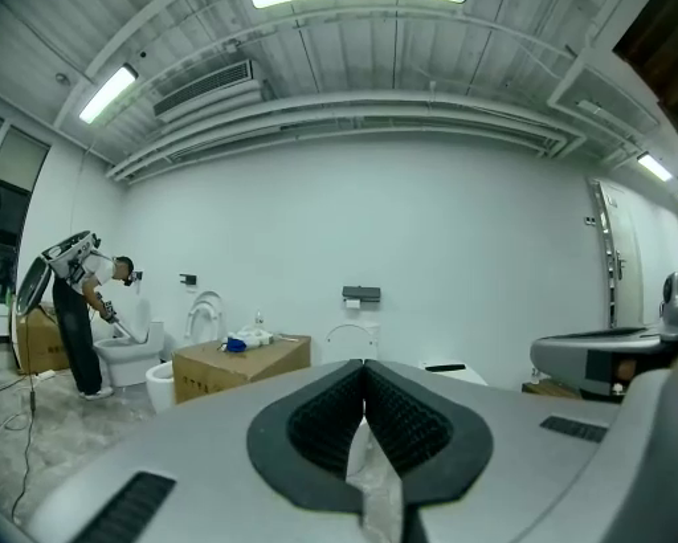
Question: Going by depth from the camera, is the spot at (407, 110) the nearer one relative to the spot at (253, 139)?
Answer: yes

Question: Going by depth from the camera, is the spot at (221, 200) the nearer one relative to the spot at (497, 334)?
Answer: no

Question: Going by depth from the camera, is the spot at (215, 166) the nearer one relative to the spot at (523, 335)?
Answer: no

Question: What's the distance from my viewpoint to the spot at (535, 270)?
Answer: 1.28 metres

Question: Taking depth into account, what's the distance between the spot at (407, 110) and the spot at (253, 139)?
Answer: 1.59 metres

